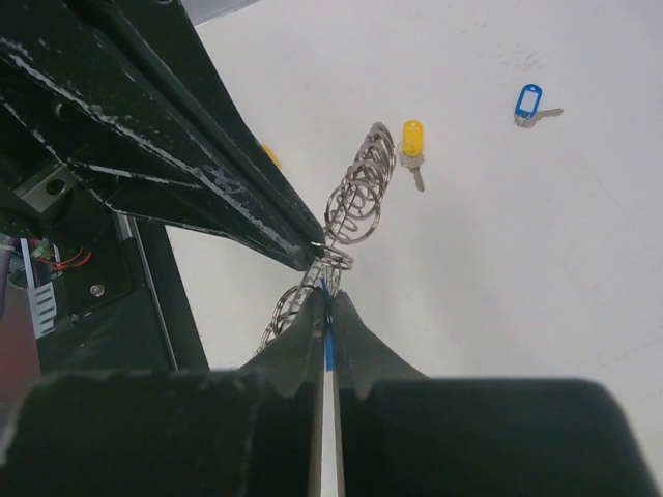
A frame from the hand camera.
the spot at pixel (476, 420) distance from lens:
3.1cm.
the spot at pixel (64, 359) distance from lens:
41.0cm.
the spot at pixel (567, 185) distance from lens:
42.1cm.
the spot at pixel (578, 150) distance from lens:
43.3cm.
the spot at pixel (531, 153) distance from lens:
43.7cm.
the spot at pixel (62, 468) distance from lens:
2.9cm.
